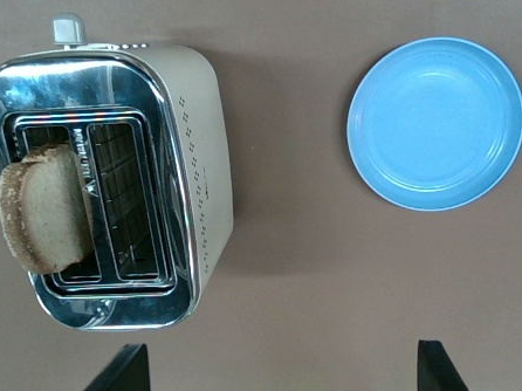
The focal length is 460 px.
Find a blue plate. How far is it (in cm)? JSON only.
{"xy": [437, 110], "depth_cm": 52.0}
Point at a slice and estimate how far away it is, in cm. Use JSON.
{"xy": [39, 197], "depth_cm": 34.5}
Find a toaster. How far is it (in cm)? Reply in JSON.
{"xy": [136, 109], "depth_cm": 34.7}
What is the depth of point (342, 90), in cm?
52.2
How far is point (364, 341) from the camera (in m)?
0.63
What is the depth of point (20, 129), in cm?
35.4
